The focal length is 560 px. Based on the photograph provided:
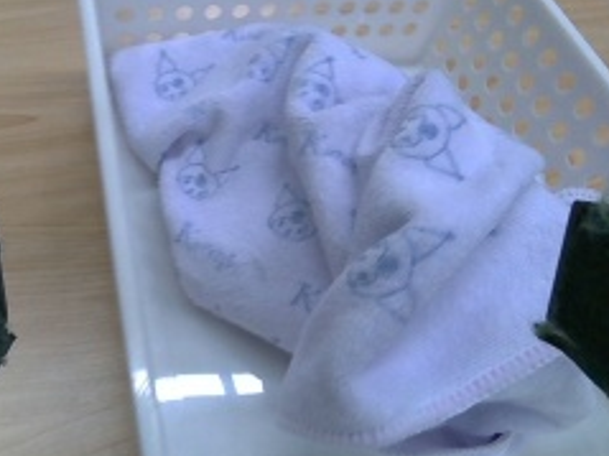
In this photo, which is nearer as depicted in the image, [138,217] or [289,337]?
[289,337]

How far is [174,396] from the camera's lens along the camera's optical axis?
0.210 m

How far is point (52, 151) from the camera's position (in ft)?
0.825

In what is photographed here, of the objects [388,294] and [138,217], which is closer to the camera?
[388,294]

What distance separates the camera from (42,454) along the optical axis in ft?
0.613

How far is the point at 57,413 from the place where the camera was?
0.641ft

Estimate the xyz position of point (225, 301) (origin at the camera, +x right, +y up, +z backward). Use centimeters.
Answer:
(-3.1, -2.9, -21.3)

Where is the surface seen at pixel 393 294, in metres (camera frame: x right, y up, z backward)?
(0.023, -0.018, -0.153)

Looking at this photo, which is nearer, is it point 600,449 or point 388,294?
point 388,294

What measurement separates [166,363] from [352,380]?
91 millimetres

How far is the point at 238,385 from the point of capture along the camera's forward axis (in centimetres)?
21.9

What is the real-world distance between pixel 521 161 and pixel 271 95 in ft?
0.323

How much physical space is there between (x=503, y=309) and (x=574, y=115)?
0.131 meters

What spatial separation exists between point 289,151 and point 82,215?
0.101 metres

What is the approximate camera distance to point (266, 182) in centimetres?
22.5

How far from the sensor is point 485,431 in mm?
204

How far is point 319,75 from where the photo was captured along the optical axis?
219 millimetres

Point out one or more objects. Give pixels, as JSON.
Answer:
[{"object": "white plastic basket", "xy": [113, 133]}]
